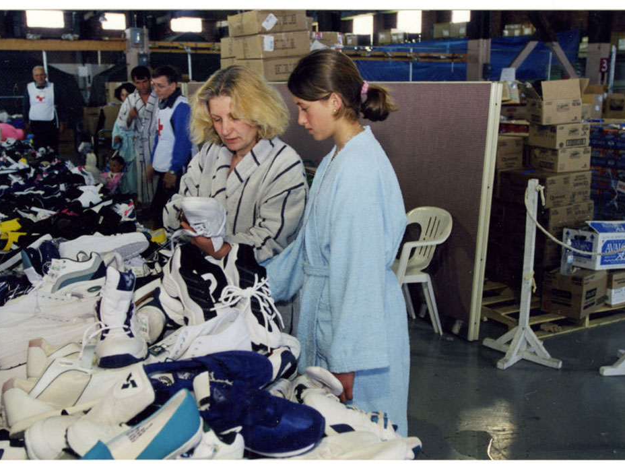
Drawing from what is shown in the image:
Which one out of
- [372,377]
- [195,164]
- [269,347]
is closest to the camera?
[269,347]

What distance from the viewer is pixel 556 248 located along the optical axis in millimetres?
4108

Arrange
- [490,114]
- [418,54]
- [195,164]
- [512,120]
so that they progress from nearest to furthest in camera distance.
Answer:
[195,164] → [490,114] → [512,120] → [418,54]

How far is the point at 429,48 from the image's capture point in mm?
10614

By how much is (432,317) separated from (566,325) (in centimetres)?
98

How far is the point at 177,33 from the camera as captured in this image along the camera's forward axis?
1735 centimetres

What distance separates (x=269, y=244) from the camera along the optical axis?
5.92ft

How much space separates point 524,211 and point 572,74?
694cm

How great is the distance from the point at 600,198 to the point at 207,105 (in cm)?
508

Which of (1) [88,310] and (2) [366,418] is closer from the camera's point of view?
(2) [366,418]

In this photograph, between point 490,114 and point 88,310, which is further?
point 490,114

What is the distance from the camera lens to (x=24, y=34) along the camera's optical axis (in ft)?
49.2

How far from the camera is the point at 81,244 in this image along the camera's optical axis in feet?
6.69

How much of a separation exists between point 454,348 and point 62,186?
2924 millimetres

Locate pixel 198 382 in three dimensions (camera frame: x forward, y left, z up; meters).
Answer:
(1.11, 0.22, -0.28)

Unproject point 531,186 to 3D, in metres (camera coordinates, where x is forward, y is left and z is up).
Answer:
(3.28, -1.23, 0.27)

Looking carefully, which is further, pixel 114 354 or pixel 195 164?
pixel 195 164

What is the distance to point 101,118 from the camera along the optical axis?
31.7 feet

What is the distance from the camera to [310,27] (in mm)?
5344

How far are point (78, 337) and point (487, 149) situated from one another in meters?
2.72

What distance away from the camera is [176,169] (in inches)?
198

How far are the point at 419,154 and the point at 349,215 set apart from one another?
8.40 ft

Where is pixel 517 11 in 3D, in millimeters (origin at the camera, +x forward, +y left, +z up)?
(12165, -4248, 4611)
